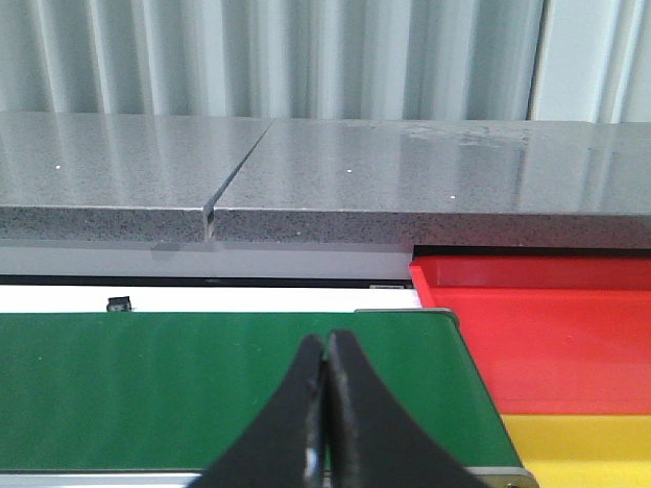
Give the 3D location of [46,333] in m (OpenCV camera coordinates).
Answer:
(-0.196, 0.062, 0.365)

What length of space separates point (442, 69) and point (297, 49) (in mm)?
309

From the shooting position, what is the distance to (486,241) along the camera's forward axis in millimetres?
545

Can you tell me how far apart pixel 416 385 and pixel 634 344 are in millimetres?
282

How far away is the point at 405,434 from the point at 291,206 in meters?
0.473

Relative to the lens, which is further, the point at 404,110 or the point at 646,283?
the point at 404,110

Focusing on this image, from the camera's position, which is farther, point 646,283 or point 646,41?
point 646,41

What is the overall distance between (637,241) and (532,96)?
62.1cm

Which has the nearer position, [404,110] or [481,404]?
[481,404]

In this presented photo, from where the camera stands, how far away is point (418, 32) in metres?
1.053

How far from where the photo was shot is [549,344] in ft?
1.562

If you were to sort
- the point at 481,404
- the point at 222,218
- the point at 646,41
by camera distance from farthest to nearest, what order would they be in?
the point at 646,41, the point at 222,218, the point at 481,404

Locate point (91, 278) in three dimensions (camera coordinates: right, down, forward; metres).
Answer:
(-0.262, 0.039, 0.578)

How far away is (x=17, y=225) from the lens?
0.540m

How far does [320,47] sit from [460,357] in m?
0.878

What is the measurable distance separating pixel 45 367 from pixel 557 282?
19.55 inches

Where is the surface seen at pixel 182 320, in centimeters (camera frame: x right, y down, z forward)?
(-10.6, 5.6, 38.0)

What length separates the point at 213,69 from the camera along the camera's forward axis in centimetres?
108.0

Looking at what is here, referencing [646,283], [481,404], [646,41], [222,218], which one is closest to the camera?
[481,404]

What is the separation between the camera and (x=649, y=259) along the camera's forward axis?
0.564 meters

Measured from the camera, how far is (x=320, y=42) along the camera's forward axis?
1064 mm

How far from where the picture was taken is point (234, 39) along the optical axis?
1072 mm

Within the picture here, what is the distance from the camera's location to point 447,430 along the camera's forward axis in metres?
0.281
